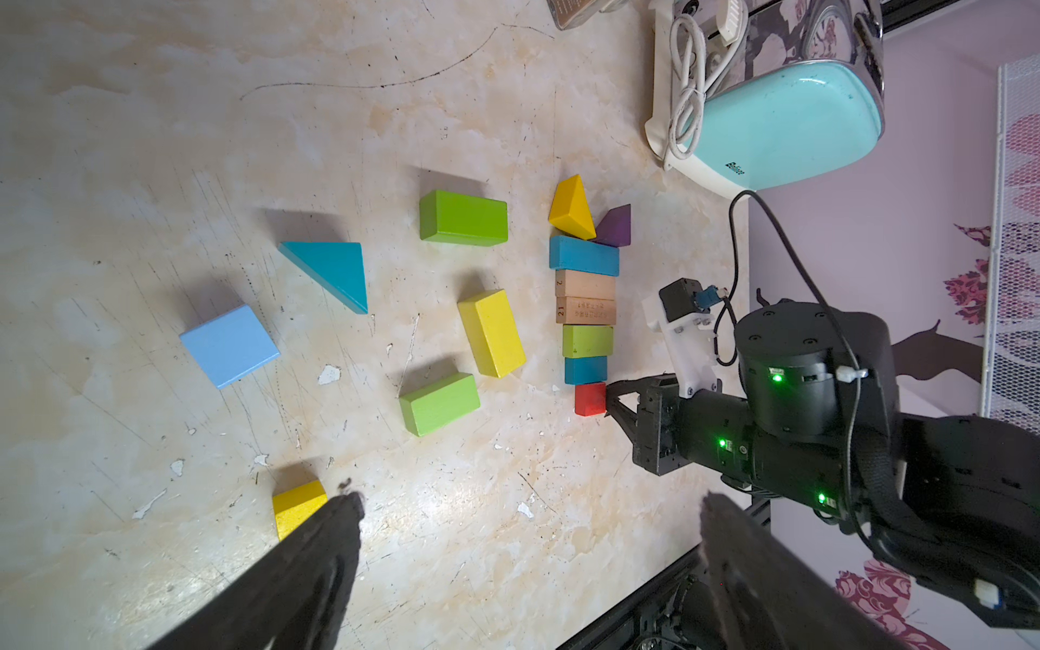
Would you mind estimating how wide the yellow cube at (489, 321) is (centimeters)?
3.9 centimeters.
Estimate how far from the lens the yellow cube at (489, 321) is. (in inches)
10.8 inches.
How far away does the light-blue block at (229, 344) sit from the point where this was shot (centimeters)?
17.9 centimeters.
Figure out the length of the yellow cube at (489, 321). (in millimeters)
61 millimeters.
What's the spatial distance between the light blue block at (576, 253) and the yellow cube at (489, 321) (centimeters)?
12.6 centimeters.
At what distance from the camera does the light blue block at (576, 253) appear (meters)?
0.354 meters.
